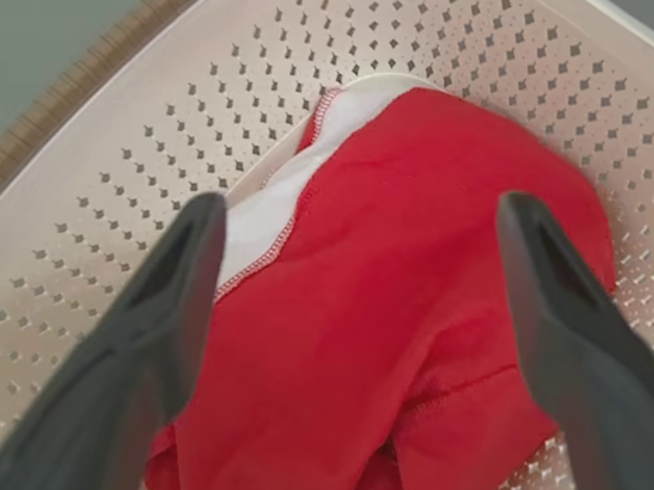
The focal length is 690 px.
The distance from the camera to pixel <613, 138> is 30.4 centimeters.
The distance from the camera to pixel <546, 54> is 30.3 centimeters.
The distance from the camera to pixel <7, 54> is 38.6 centimeters.
